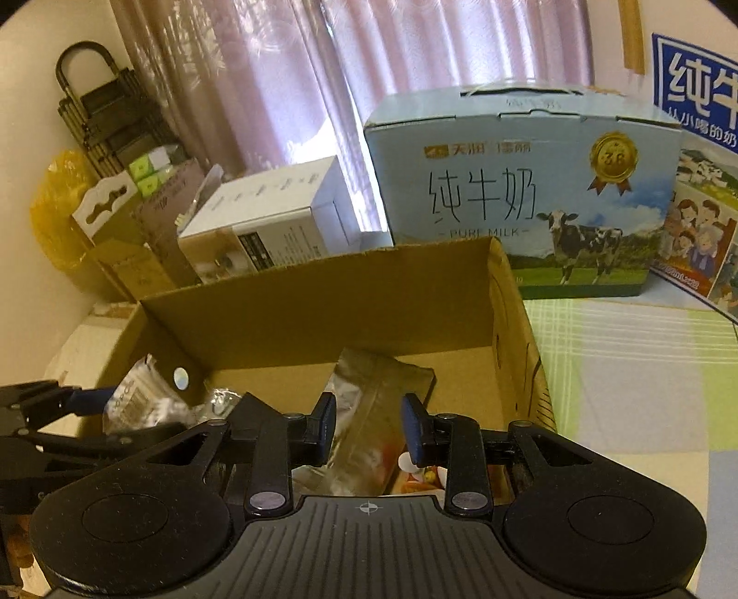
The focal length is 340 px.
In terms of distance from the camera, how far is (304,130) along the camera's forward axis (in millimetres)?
1210

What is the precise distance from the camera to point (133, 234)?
82.6 centimetres

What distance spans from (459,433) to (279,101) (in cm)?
141.5

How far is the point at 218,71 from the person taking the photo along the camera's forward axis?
3.464ft

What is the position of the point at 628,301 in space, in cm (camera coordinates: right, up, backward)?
(28.1, 2.0, -29.7)

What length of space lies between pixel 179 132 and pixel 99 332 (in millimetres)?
1039

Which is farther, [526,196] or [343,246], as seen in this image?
[343,246]

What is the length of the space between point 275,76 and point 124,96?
85.6cm

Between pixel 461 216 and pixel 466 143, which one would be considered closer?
pixel 466 143

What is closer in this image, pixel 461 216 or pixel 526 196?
pixel 526 196

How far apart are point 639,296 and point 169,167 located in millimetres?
1355

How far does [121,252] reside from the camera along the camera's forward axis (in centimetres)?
85.7

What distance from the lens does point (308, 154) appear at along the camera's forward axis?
1.289 meters

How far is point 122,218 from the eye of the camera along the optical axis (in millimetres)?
910

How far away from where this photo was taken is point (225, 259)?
36.5 cm

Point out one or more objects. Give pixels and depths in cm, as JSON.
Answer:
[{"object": "table", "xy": [623, 369], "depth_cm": 25.4}]

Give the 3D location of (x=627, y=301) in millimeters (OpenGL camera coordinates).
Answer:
(279, 20, -298)

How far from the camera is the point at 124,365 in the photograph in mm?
257
